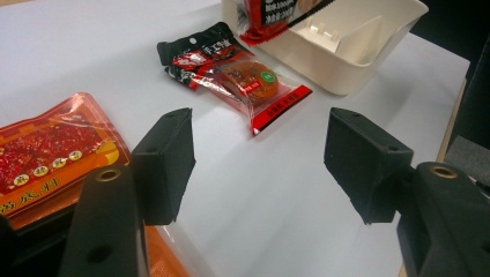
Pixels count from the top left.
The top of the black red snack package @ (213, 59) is 0.023 m above the table.
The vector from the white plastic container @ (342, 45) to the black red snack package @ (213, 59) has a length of 0.150 m.
